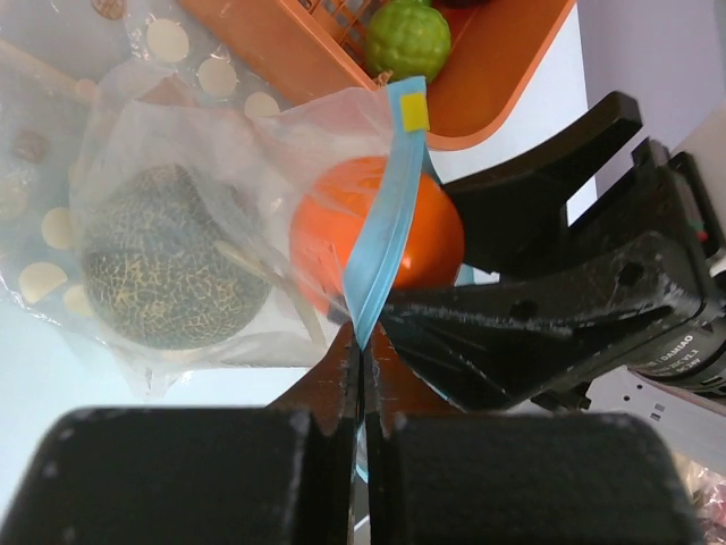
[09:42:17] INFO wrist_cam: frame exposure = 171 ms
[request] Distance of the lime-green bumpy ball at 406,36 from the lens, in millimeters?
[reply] 358 millimetres.
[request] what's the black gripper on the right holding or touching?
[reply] it's around the smooth round object at the opening of the clear bag.
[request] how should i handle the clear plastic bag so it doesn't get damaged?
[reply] hold it gently by its edge and avoid pulling hard, since thin plastic can tear.
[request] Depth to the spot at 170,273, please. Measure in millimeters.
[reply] 305 millimetres.
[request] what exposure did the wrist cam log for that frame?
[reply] the log gives an exposure of 171 ms.
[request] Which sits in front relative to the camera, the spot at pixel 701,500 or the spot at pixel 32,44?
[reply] The spot at pixel 32,44.
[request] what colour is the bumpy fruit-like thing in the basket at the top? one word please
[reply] green
